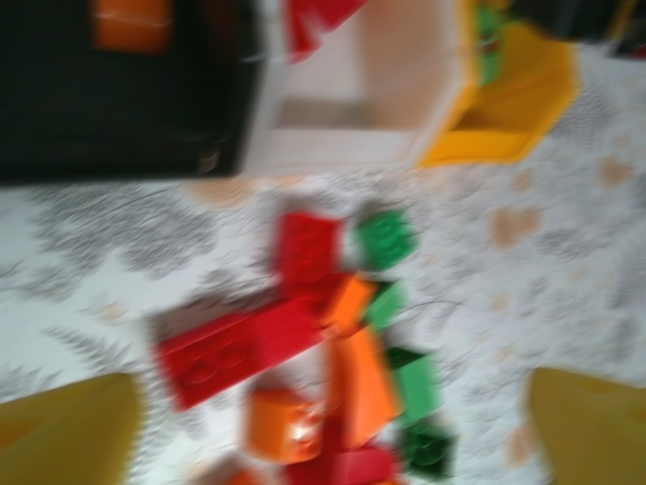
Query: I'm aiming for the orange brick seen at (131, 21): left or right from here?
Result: left
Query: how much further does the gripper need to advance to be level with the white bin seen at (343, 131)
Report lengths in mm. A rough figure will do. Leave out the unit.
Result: 152
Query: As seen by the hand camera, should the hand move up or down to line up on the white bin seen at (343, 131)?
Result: up
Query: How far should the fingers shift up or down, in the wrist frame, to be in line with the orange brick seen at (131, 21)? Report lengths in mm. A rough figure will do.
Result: 86 up
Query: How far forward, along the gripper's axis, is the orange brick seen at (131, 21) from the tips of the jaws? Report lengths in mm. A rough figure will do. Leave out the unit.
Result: 145
